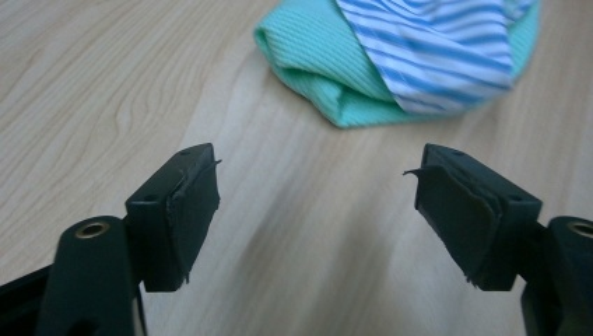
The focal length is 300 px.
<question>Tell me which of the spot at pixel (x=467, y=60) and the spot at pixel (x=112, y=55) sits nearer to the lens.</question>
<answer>The spot at pixel (x=467, y=60) is in front.</answer>
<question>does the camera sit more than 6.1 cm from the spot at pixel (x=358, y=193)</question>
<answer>Yes.</answer>
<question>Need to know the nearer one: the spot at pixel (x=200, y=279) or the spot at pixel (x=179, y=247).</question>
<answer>The spot at pixel (x=179, y=247).</answer>
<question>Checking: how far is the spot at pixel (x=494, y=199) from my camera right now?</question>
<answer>Maybe 6.9 cm.</answer>
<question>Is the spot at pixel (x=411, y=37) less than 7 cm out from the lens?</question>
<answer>No.</answer>
